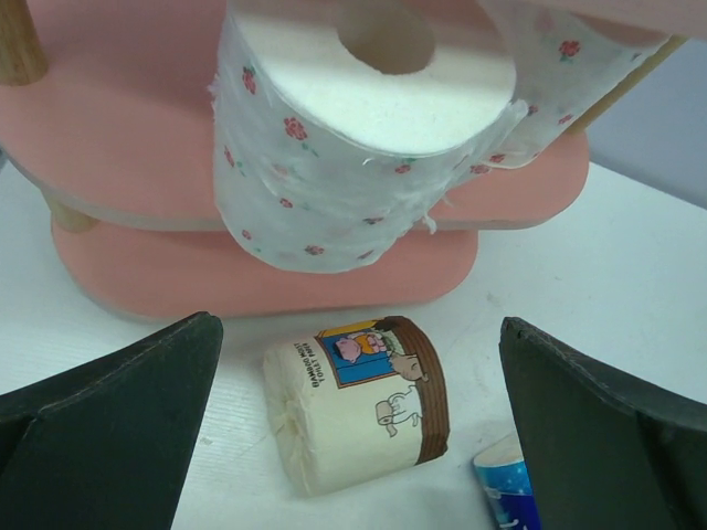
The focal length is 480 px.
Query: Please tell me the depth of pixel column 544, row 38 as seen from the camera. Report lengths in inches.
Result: about 9.2 inches
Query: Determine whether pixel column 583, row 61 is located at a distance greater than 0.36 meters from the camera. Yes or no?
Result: no
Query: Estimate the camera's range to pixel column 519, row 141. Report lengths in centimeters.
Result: about 30.2 centimeters
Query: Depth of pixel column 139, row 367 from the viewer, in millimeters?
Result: about 103 millimeters
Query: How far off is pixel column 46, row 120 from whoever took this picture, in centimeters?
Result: about 24.2 centimeters
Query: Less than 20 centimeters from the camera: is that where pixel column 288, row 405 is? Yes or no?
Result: no
